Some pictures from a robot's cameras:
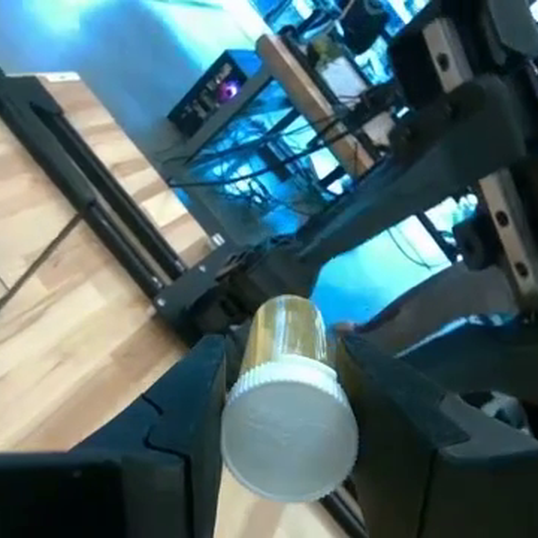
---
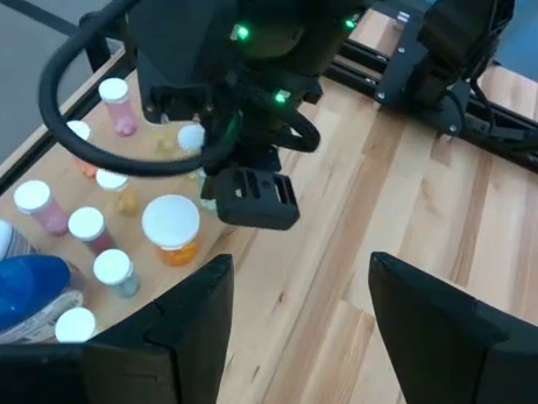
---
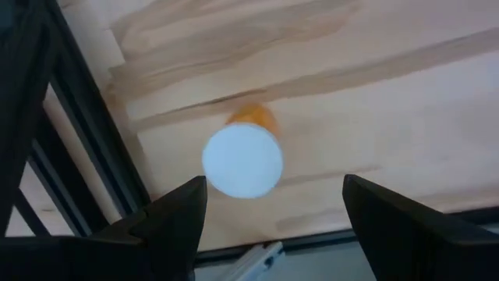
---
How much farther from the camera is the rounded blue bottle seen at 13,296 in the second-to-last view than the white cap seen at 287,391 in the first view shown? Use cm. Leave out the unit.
16.2
